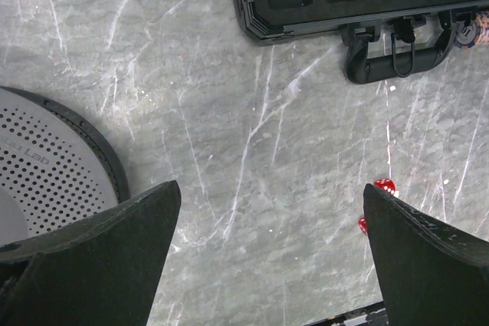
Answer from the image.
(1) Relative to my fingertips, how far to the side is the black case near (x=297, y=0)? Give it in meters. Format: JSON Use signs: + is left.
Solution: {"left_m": -0.016}
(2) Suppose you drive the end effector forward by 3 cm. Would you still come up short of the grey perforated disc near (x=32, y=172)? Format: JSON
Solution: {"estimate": true}
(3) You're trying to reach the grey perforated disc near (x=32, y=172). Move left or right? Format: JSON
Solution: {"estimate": "left"}
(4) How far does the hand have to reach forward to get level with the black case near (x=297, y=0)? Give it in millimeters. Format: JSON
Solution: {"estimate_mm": 209}
